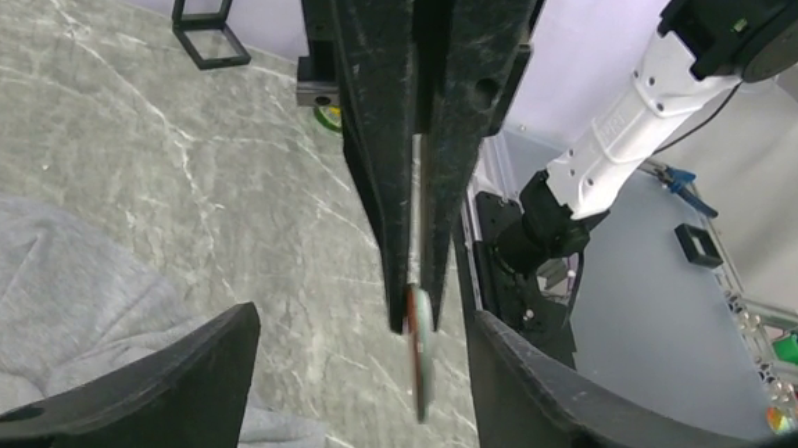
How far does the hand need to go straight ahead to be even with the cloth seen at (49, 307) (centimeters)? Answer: Approx. 14.7 cm.
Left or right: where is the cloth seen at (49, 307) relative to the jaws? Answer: Easy: left.
